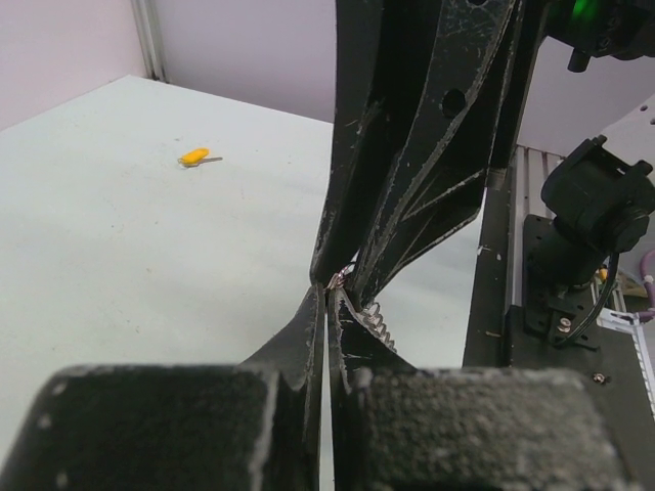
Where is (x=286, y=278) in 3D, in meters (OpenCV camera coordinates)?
(-0.047, 0.032, 0.421)

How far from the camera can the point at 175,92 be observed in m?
0.730

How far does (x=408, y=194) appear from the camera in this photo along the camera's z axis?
147 millimetres

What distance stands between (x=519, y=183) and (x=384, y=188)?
0.529 meters

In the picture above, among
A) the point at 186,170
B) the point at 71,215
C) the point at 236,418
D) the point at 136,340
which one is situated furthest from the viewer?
the point at 186,170

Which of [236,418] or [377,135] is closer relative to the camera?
[236,418]

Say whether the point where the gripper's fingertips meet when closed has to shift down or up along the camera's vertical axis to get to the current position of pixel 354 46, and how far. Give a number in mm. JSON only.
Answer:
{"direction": "up", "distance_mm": 94}

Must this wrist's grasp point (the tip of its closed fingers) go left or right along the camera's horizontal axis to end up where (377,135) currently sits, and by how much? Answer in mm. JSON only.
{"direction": "right", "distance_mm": 20}

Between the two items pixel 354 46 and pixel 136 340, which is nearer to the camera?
pixel 354 46

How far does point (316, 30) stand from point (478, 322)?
546 millimetres

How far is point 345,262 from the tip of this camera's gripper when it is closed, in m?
0.018

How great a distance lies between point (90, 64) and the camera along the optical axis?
686 millimetres

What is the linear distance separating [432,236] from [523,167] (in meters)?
0.547

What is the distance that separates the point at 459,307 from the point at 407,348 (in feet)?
0.268

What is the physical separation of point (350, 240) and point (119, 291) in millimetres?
319

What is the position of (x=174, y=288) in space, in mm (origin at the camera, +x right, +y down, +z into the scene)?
(-156, 40, 397)

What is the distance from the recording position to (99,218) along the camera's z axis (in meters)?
0.465

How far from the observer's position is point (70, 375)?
3.5cm

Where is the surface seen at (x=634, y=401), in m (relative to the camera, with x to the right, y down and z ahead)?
(0.264, 0.133, 0.345)

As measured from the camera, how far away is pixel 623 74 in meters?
0.573

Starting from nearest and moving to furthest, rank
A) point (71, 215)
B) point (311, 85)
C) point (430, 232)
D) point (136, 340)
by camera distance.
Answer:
point (430, 232) → point (136, 340) → point (71, 215) → point (311, 85)

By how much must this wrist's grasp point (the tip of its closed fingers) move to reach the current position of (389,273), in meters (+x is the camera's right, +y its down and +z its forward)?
(0.025, -0.008, 0.011)

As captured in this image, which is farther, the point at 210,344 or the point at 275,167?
the point at 275,167

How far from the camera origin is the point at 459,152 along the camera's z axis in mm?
163

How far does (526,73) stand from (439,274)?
31.4cm

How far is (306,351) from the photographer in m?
0.088

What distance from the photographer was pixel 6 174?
508 mm
